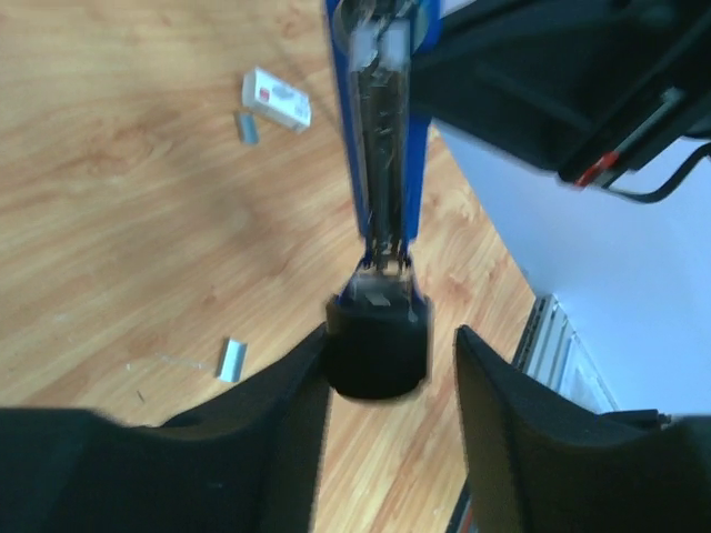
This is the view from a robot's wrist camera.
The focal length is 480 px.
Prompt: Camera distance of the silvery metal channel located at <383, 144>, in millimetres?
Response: approx. 116 mm

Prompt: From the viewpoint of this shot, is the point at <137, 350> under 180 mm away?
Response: no

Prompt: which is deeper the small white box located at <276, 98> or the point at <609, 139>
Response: the small white box located at <276, 98>

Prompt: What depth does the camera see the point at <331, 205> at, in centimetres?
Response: approx. 42.0 cm

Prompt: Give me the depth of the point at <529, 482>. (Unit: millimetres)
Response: approx. 57 mm

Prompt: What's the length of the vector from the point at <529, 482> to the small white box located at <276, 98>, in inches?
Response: approx. 15.0 in

